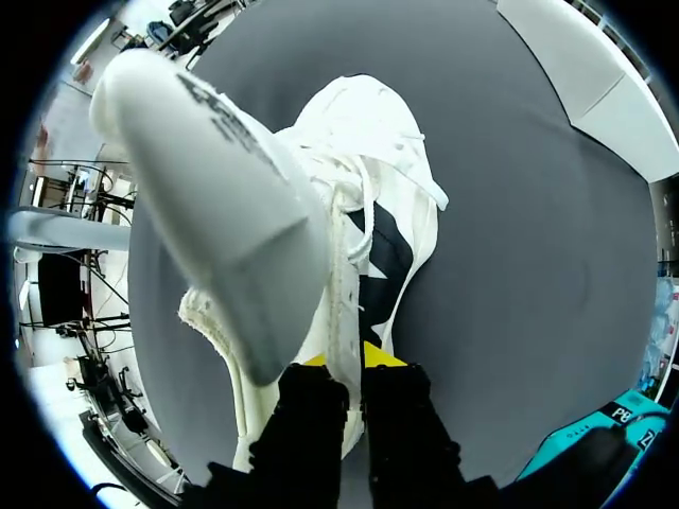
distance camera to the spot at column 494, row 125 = 15.9 cm
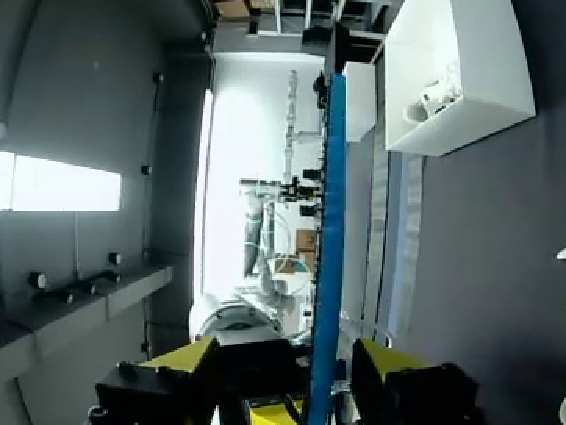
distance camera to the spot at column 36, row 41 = 200.1 cm
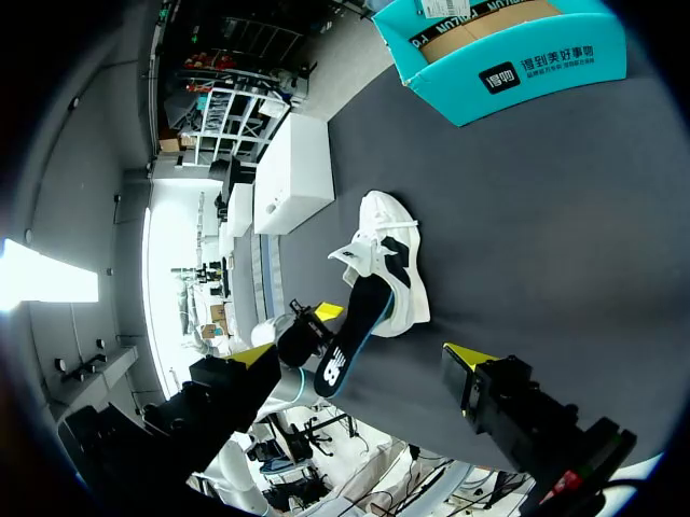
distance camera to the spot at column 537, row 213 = 24.9 cm
